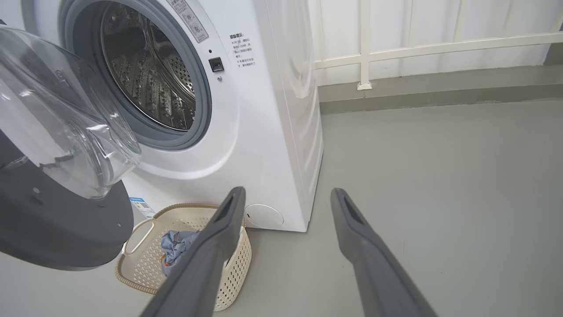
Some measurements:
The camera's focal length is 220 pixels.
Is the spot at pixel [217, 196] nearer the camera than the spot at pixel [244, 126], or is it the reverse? The spot at pixel [244, 126]
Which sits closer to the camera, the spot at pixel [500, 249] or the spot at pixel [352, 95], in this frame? The spot at pixel [500, 249]
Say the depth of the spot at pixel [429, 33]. 38.2 inches
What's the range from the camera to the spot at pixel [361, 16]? 38.0 inches
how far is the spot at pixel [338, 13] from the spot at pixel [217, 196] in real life 38.8 inches
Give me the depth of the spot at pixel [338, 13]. 39.8 inches
